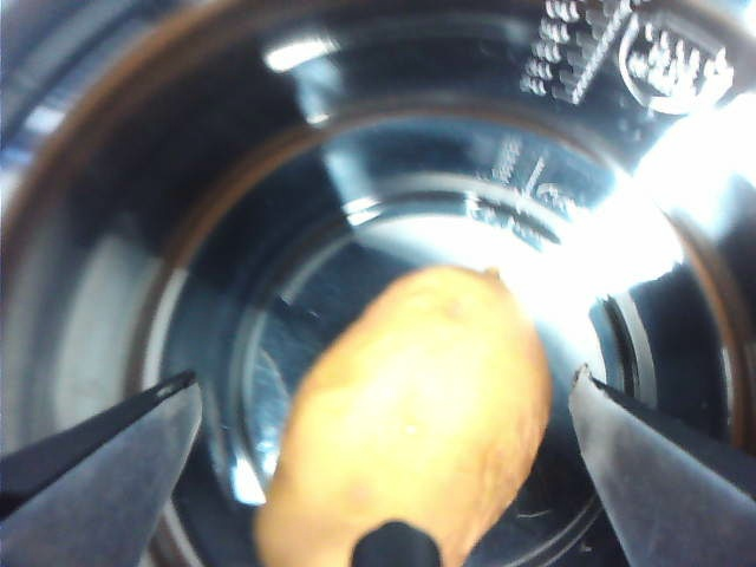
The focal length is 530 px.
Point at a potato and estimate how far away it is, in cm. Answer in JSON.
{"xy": [408, 414], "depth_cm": 11.5}
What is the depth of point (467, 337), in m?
0.122
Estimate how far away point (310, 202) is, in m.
0.188
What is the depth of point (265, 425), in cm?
19.2
